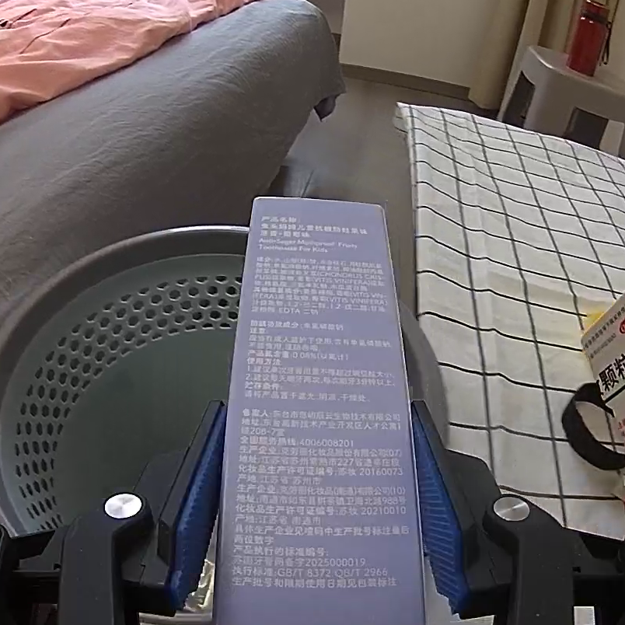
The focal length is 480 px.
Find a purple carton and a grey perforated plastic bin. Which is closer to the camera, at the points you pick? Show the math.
Purple carton: at (319, 599), depth ≈ 8.0 cm
Grey perforated plastic bin: at (99, 378), depth ≈ 33.5 cm
Compare the depths: 8.0 < 33.5
Closer: purple carton
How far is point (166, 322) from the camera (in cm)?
36.1
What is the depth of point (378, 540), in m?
0.090
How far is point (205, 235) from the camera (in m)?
0.324
